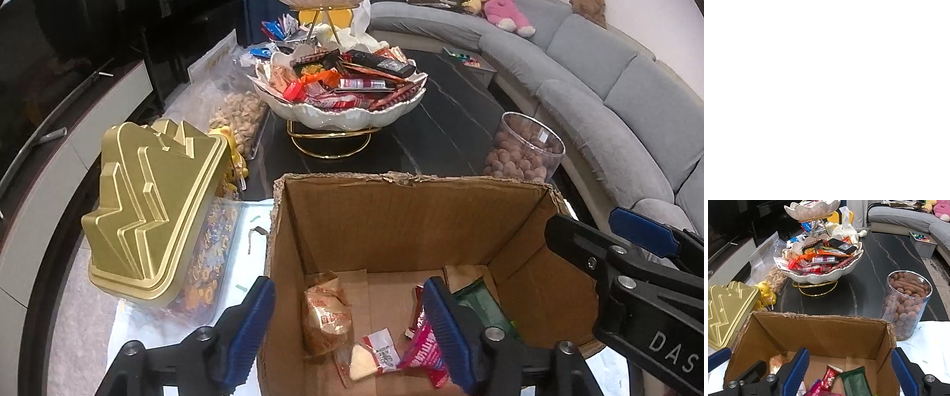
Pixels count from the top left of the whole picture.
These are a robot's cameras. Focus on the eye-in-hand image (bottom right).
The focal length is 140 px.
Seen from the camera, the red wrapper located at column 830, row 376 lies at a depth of 253mm.
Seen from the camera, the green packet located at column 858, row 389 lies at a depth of 220mm.
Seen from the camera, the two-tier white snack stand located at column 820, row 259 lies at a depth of 399mm.
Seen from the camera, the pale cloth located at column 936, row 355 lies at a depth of 252mm.
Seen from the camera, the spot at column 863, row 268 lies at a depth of 545mm.
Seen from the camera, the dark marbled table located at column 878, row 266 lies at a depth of 547mm.
